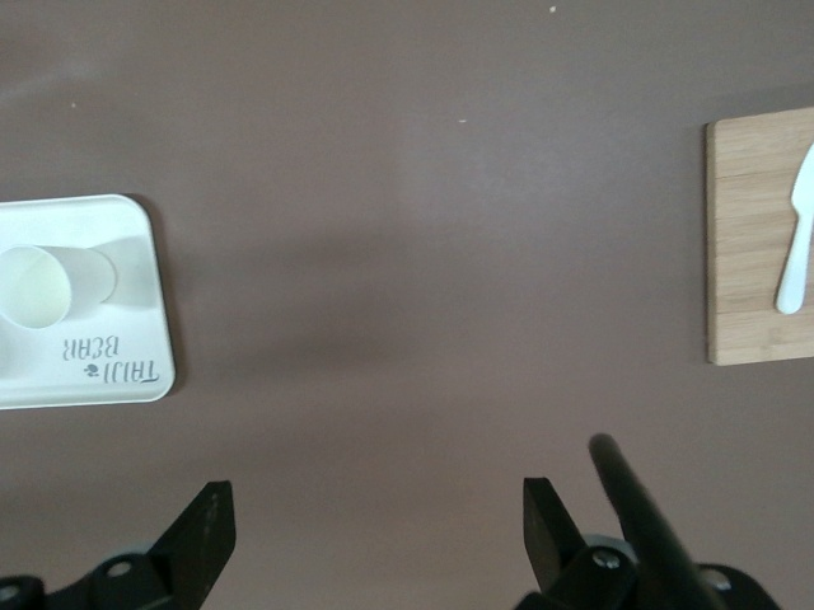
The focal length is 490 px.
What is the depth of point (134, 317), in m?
0.52
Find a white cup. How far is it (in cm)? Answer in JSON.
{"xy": [52, 285], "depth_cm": 49.3}
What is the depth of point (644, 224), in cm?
48.1
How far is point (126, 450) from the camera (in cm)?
55.5
